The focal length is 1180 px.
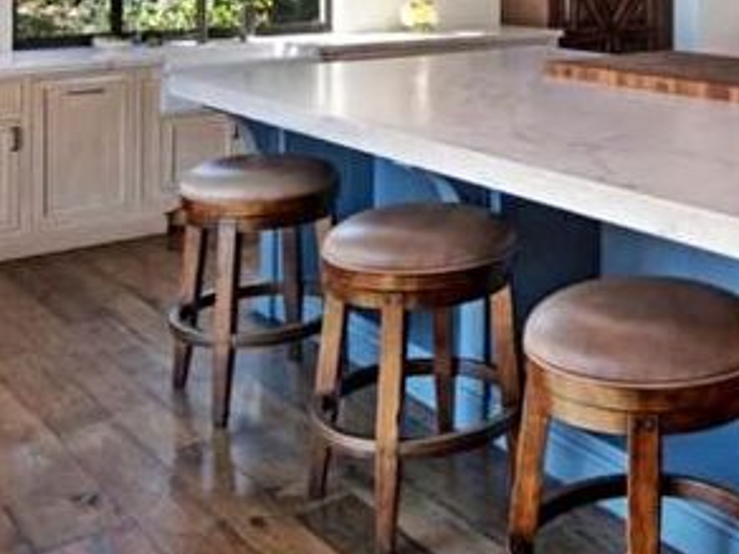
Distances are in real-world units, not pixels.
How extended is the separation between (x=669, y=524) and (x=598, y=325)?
770 mm

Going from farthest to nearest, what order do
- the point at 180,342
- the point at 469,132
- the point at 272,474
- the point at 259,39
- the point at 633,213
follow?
the point at 259,39 → the point at 180,342 → the point at 272,474 → the point at 469,132 → the point at 633,213

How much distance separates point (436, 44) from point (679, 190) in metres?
4.22

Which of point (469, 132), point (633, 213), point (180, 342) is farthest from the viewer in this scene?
point (180, 342)

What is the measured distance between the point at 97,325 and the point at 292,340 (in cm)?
116

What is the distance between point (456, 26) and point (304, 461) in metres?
4.14

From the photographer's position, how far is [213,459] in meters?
3.11

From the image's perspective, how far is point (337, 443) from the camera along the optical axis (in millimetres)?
2724

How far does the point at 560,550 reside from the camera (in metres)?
2.59

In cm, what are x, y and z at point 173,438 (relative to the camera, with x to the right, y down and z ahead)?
(-51, 42, 324)

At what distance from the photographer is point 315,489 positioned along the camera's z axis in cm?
288

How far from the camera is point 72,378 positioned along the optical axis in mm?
3733

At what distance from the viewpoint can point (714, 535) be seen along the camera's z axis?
2.46m

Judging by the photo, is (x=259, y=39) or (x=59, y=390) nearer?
(x=59, y=390)

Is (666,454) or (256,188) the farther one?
(256,188)

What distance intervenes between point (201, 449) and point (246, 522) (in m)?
0.44

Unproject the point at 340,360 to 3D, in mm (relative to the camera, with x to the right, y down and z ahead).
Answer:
(-63, 191, 2841)

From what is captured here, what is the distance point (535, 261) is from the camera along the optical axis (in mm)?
3022

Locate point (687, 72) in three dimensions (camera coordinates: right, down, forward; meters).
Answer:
(0.86, -0.55, 3.10)

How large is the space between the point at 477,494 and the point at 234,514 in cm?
56

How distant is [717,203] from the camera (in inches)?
70.7

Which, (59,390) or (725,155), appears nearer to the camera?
(725,155)

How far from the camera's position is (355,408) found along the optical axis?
3437mm
